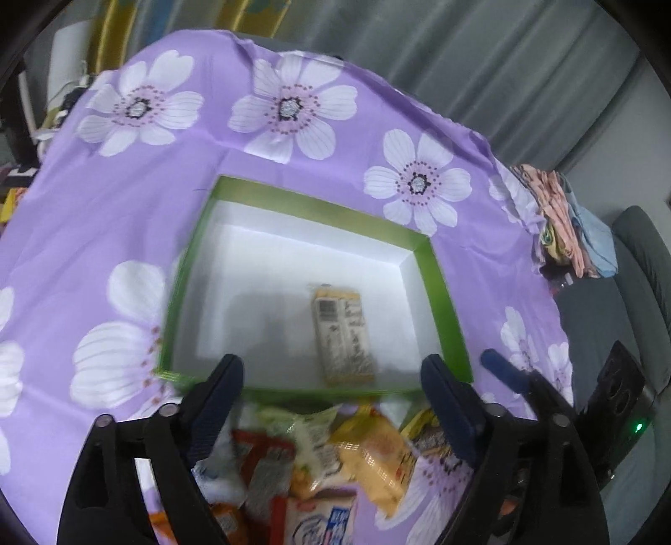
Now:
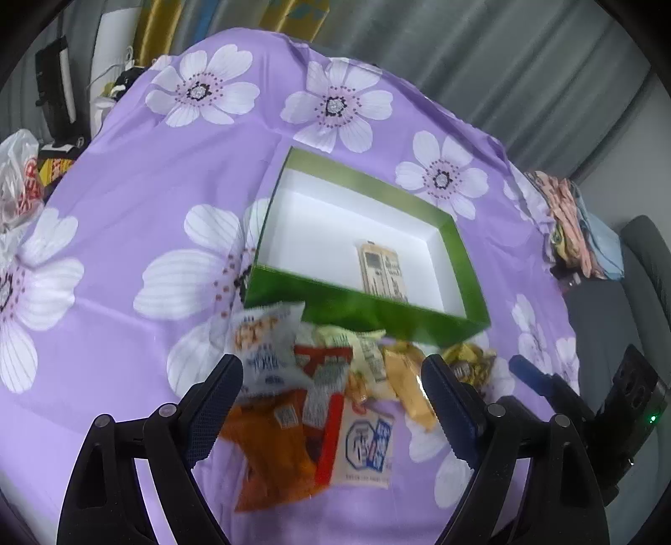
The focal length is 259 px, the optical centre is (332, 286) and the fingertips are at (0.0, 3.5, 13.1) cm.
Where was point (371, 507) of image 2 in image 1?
out of view
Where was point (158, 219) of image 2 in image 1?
[82, 286]
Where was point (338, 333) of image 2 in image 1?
[283, 417]
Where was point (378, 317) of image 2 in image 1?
[332, 395]
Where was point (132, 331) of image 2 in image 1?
[73, 422]
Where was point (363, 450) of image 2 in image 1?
[315, 541]
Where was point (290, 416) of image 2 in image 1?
[230, 523]
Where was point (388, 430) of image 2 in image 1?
[345, 513]
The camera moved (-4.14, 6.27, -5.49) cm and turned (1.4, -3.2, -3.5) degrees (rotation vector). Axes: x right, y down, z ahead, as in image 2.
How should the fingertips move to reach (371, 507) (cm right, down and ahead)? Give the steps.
Match in image 1: out of view, so can't triangulate
Depth ≈ 16.6 cm
Right of the camera ≈ 3.5 cm
Down from the camera ≈ 19.7 cm
From the fingertips = (right, down, depth) − fingertips = (3.5, 19.7, 16.6) − (0.0, 3.5, 13.1) = (3.5, 16.2, 3.5) cm
Between the fingers? no
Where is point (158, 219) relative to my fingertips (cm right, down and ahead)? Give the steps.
Match in image 1: (82, 286)
Lens distortion: too large to triangulate
Depth ≈ 23.0 cm
Right of the camera ≈ -19.2 cm
Down from the camera ≈ -7.3 cm
From the fingertips = (right, down, depth) − fingertips = (-19.2, -7.3, 23.0) − (0.0, 3.5, 13.1) = (-19.2, -10.8, 9.9) cm
Between the fingers? no
